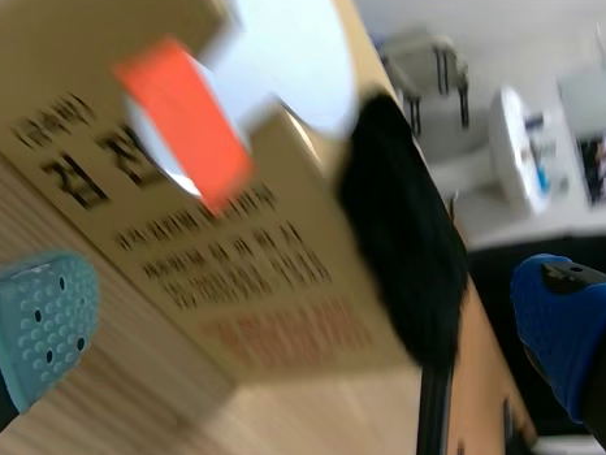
Is the spot at pixel (x=284, y=131) out past 20 cm from the camera? Yes or no? no
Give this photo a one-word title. Box
How far apart are the spot at pixel (x=47, y=102) and the fur cloth located at (x=402, y=237) in real space, point to point? Answer in cm. 11.2 cm
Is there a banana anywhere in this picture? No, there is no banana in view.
Is the distance from the camera to the spot at pixel (x=47, y=102) smaller than the distance from the camera to the spot at pixel (x=406, y=146)? Yes or no? yes
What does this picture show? A blurry, tilted view shows a brown cardboard box with printed Korean text, a fuzzy black item beside it, and blue-green and blue gripper fingertips at the edges.
